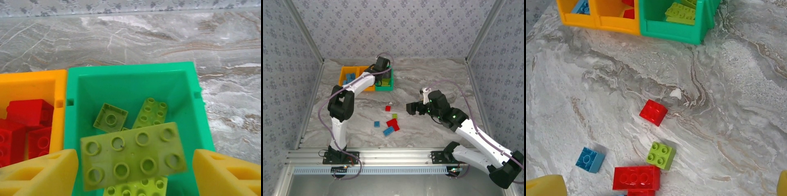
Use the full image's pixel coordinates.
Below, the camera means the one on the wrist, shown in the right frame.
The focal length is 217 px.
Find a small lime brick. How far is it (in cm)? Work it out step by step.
Pixel: (661, 155)
Edges: (649, 151), (672, 160)
Size in pixels = sqrt((672 - 649)**2 + (160 - 151)**2) = 25 px
Physical size ~ 3.6 cm
Distance = focal length * physical size / size in pixels = 217 * 3.6 / 25 = 31.2 cm
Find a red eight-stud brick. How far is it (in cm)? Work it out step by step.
Pixel: (636, 177)
Edges: (613, 178), (660, 178)
Size in pixels = 660 - 613 = 47 px
Physical size ~ 6.8 cm
Distance = focal length * physical size / size in pixels = 217 * 6.8 / 47 = 31.4 cm
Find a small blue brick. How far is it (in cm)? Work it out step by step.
Pixel: (590, 159)
Edges: (580, 155), (601, 165)
Size in pixels = sqrt((601 - 580)**2 + (165 - 155)**2) = 23 px
Physical size ~ 3.8 cm
Distance = focal length * physical size / size in pixels = 217 * 3.8 / 23 = 35.9 cm
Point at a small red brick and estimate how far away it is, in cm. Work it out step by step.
Pixel: (653, 112)
Edges: (644, 106), (663, 117)
Size in pixels = sqrt((663 - 644)**2 + (117 - 106)**2) = 22 px
Physical size ~ 3.6 cm
Distance = focal length * physical size / size in pixels = 217 * 3.6 / 22 = 35.5 cm
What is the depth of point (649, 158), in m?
0.308
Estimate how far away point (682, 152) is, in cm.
31.5
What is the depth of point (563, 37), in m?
0.545
